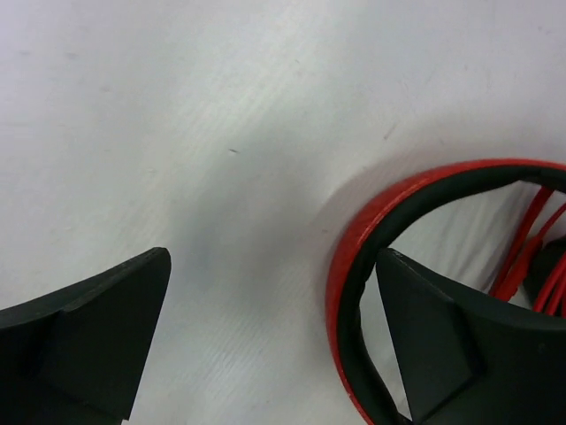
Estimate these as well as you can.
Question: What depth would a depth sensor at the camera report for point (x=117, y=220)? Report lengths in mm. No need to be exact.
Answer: 173

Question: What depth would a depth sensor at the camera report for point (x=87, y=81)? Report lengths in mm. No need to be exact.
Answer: 159

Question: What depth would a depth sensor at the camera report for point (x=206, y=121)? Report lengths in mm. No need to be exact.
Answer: 169

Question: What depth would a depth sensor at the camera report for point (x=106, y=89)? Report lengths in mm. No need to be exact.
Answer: 161

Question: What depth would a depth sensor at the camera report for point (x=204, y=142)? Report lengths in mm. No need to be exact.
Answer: 171

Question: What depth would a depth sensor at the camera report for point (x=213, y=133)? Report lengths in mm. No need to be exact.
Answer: 170

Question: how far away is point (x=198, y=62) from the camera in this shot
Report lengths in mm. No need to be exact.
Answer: 163

